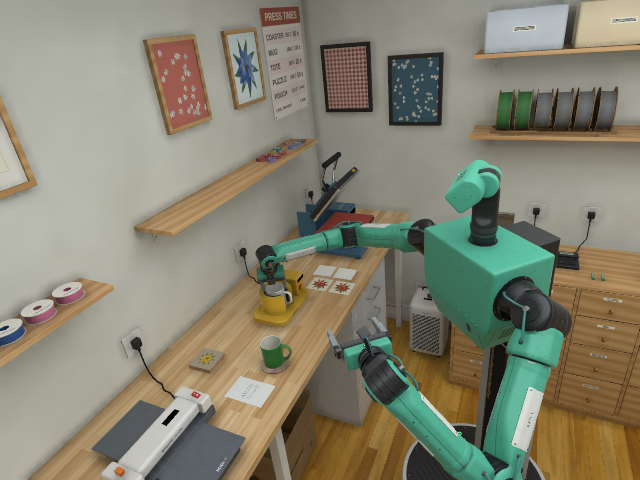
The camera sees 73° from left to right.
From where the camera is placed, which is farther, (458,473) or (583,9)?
(583,9)

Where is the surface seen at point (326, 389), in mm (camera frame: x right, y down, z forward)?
(35, 816, 2348)

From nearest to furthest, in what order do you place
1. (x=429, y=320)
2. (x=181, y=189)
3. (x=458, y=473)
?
1. (x=458, y=473)
2. (x=181, y=189)
3. (x=429, y=320)

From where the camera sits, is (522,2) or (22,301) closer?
(22,301)

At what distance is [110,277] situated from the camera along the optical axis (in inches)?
58.15

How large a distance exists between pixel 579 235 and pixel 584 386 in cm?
80.2

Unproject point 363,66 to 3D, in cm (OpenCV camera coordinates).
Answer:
(24.7, -98.5, 244.2)

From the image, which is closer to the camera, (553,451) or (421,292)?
(553,451)

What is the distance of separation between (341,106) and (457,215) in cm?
96.9

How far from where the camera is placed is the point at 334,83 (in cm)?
255.7

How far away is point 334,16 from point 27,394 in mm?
2250

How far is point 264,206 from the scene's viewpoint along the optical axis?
232.3cm

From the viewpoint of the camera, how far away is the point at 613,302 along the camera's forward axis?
196.1 cm

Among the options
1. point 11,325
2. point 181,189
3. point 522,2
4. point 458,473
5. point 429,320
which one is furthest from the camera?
point 429,320

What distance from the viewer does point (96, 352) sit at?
4.788ft

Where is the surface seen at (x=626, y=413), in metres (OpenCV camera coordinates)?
(1.558, 0.882, 2.186)

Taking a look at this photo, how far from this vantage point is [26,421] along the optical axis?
1.266 meters

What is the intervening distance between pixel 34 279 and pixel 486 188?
129.0 cm

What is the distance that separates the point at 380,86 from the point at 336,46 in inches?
13.23

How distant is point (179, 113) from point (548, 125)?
1.676 meters

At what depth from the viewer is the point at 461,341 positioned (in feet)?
7.895

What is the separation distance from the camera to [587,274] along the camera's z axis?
2062 mm

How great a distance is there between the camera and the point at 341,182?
2.161m
